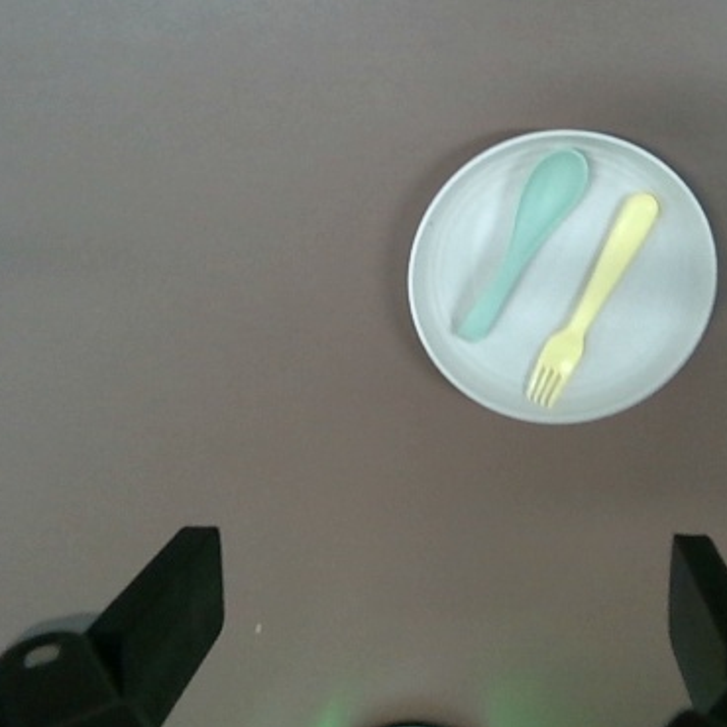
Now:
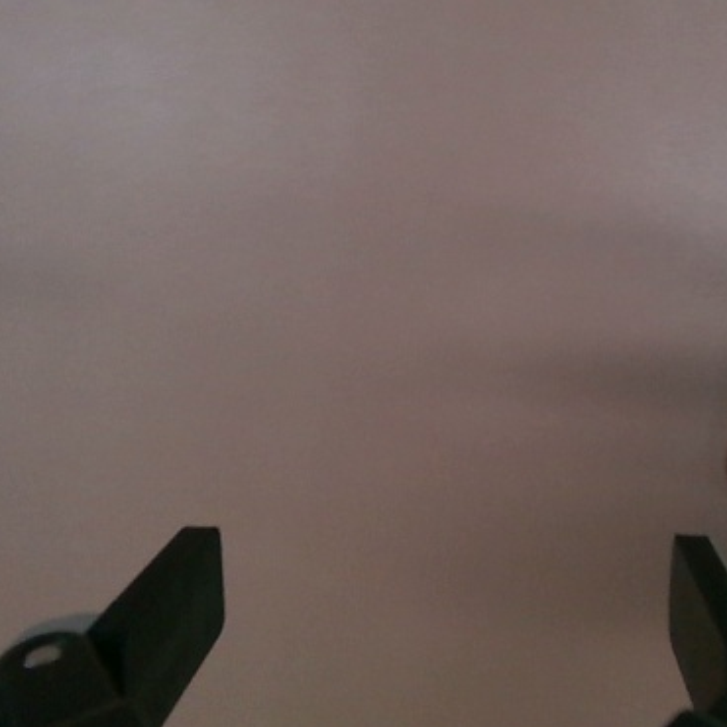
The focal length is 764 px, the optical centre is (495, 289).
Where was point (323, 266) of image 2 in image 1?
[601, 43]
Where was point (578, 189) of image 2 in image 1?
out of view
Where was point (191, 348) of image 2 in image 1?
[457, 154]
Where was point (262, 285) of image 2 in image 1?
[532, 73]
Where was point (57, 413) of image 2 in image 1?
[319, 238]
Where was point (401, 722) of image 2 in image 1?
hidden
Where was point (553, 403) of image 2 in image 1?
out of view
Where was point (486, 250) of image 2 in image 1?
out of view
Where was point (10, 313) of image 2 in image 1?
[259, 129]
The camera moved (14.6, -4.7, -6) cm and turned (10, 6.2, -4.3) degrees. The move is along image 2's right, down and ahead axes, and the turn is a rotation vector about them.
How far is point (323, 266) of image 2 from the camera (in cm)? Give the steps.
Same point in image 1: (601, 43)
Lens distortion: small
Without the rotation = (601, 43) rotated by (-10, -6.2, 4.3) degrees = (527, 190)
Disparity in x = 527 - 323 = 204 px
Pixels from centre = 527 - 495 = 32 px
Depth = (focal length · move right - pixels from centre · move ahead) / disparity = (764 · 14.6 - 32 · (-6)) / 204 = (11154.4 - (-192)) / 204 = 11346.4 / 204 = 55.6 cm
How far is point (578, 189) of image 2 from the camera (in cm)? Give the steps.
Same point in image 1: out of view, so can't triangulate
Depth by eye ≈ 56.8 cm
